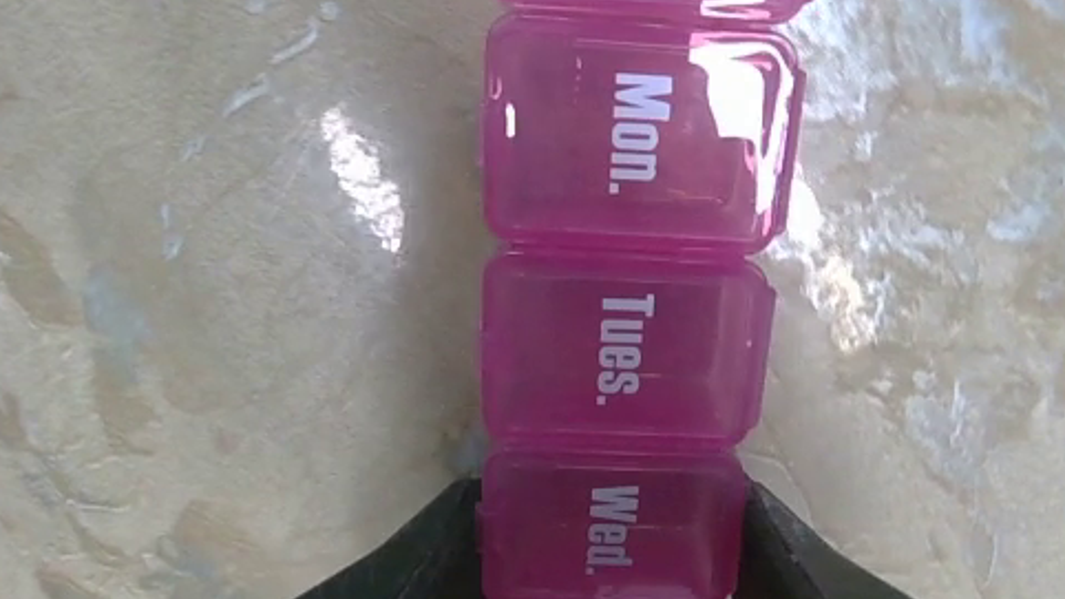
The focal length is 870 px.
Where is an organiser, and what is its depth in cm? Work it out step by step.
Location: (630, 138)
Opposite edges: (481, 126), (795, 146)
Size in pixels = √((795 − 481)² + (146 − 126)²) = 315 px
Actual size ≈ 3.9 cm
Depth = focal length × actual size / size in pixels = 870 × 3.9 / 315 = 10.8 cm
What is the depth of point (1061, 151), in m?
0.135
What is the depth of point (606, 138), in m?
0.108
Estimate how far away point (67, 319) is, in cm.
13.6
